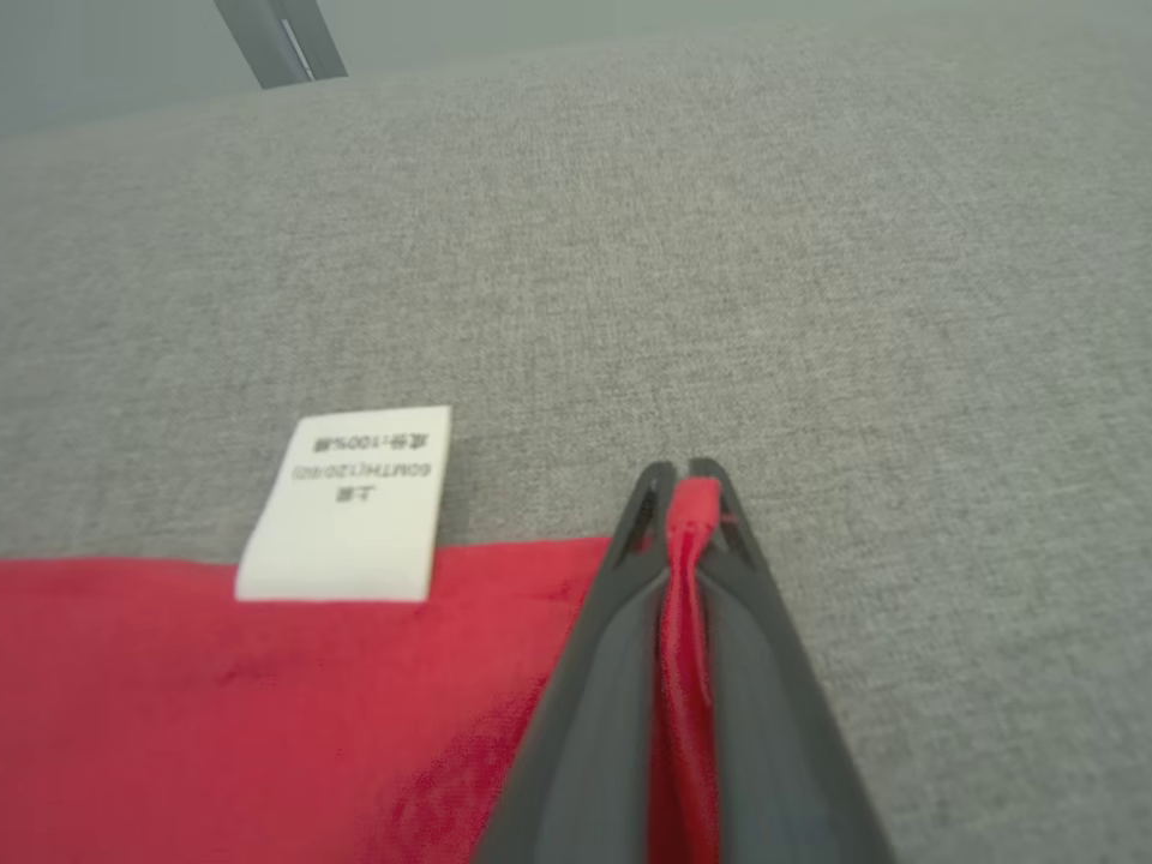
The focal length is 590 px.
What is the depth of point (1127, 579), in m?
0.09
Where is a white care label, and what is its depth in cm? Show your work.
Pixel: (354, 505)
Edge pixels: (343, 600), (344, 412)
Span in pixels = √((344 − 343)² + (600 − 412)²) = 188 px
Actual span ≈ 3.1 cm
Depth = focal length × actual span ÷ span in pixels = 590 × 3.1 ÷ 188 = 9.7 cm
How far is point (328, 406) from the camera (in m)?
0.12
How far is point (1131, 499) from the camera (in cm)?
10.1
